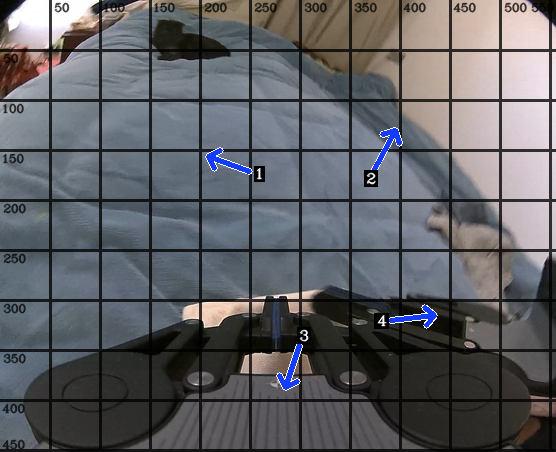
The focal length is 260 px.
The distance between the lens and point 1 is 0.303 m.
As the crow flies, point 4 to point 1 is 0.295 m.
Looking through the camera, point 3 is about 0.059 m away.
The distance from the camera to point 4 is 0.143 m.
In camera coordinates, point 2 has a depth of 0.964 m.
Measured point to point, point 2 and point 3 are 1.161 m apart.
